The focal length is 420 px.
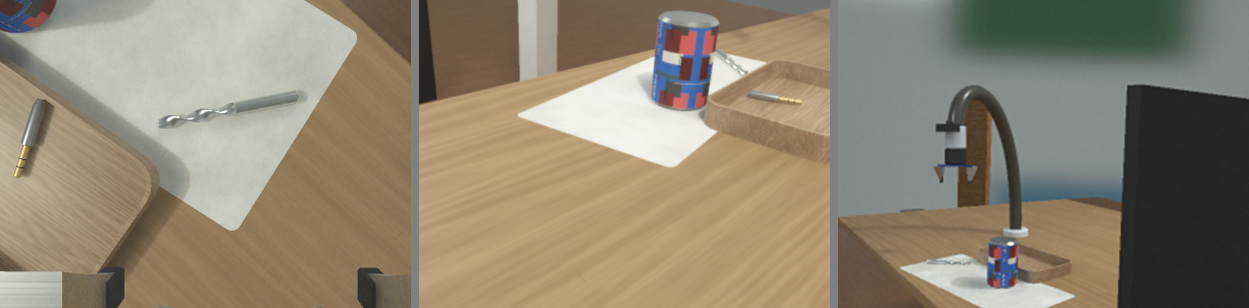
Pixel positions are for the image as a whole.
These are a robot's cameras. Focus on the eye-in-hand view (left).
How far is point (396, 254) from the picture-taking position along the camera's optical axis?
351 mm

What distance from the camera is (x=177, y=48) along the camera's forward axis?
36.4cm

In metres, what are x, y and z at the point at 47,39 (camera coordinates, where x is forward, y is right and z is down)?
(0.377, -0.139, -0.102)

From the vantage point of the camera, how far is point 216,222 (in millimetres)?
368

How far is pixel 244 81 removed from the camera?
14.14 inches

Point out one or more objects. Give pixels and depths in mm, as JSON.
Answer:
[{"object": "plug", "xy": [30, 134], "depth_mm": 368}]

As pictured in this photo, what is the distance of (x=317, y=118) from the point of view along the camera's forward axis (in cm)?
35.4

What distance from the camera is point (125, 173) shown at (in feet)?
1.22

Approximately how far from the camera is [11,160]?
1.254ft

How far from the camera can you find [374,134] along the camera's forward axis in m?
0.35
